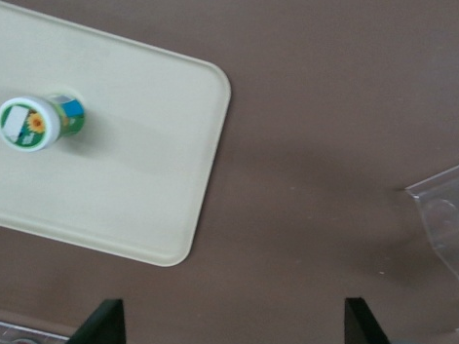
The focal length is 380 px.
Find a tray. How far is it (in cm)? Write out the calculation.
Position in the image: (138, 181)
Edges: (36, 234), (90, 28)
Apparent size = √((90 - 36)² + (234 - 28)²) = 213 px
True size ≈ 27.2 cm
Distance = focal length × true size / apparent size = 380 × 27.2 / 213 = 48.5 cm
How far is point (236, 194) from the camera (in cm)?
47.9
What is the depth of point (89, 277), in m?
0.510
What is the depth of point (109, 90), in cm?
44.0
